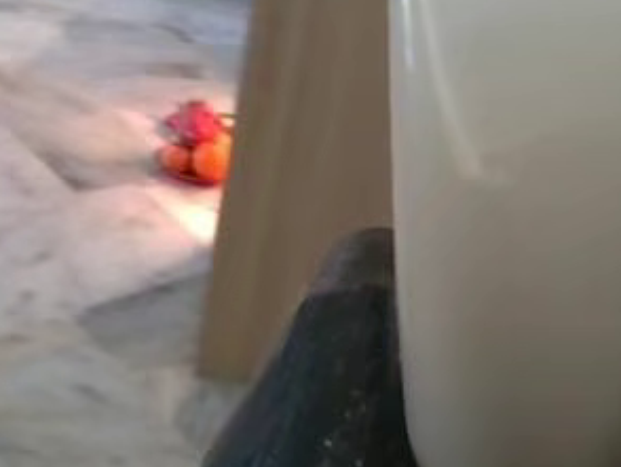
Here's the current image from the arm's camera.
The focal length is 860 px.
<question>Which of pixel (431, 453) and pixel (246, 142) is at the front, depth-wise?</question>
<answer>Pixel (431, 453).</answer>
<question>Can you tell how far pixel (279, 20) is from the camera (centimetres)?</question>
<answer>97.0 centimeters.</answer>
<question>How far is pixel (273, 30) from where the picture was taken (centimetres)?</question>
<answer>97.6 centimeters.</answer>
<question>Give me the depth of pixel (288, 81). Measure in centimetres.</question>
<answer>101.5 centimeters.</answer>
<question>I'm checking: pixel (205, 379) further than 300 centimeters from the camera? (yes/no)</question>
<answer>No.</answer>
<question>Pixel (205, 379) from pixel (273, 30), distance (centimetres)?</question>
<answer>54.1 centimeters.</answer>
